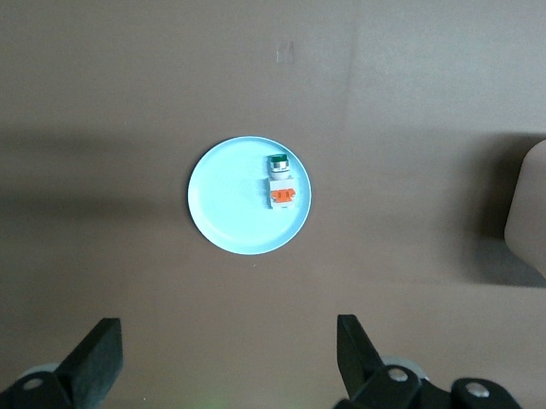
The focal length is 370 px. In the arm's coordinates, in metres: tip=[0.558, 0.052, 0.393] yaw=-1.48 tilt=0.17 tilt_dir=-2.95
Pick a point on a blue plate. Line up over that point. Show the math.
Blue plate: at (233, 214)
Going straight down, the gripper lands at: (242, 159)
Error right in the picture ≈ -0.015 m
Error up in the picture ≈ -0.086 m
Picture right, in the arm's axes = (cos(yaw), sin(yaw)) = (cos(-1.48), sin(-1.48)) = (0.091, -0.996)
Picture up, in the arm's axes = (-sin(yaw), cos(yaw)) = (0.996, 0.091)
Move = error right · picture right + error up · picture up = -0.015 · (0.091, -0.996) + (-0.086) · (0.996, 0.091) = (-0.087, 0.007) m
New position = tip + move = (0.558, 0.052) + (-0.087, 0.007) = (0.471, 0.059) m
Length of the move = √((-0.087)² + 0.007²) = 0.087 m
Lined up before moving (within 0.02 m)? 0.087 ≥ 0.02, so no
